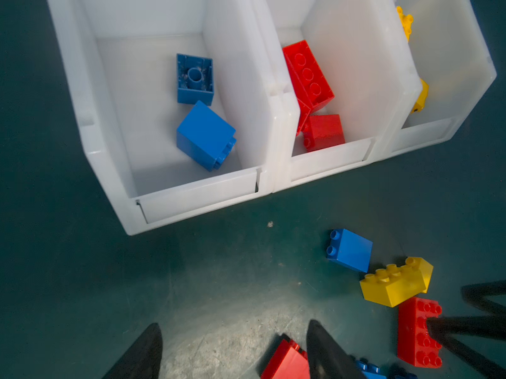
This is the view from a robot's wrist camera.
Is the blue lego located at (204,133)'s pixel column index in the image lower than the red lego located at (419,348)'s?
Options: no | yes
yes

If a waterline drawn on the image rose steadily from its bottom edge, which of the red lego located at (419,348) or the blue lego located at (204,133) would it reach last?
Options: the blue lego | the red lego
the blue lego

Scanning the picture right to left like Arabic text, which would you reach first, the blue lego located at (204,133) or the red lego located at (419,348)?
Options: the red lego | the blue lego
the red lego

